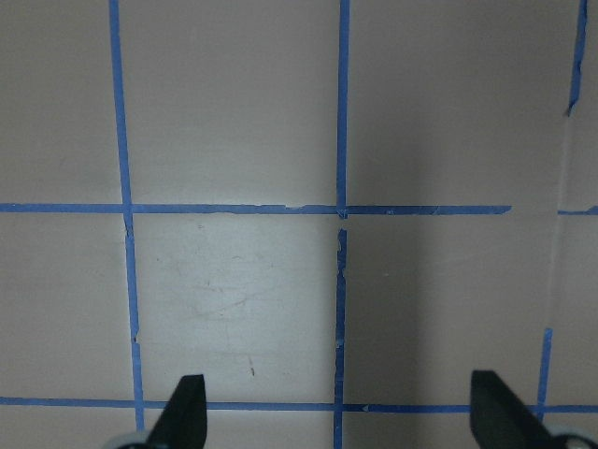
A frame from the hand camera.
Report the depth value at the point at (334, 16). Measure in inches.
17.7 inches
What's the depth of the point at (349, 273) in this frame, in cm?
49.4 centimeters
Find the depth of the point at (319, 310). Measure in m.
0.502 meters
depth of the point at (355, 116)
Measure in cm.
46.5 centimeters
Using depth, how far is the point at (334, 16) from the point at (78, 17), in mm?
269 millimeters
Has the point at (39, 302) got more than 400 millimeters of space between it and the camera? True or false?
True
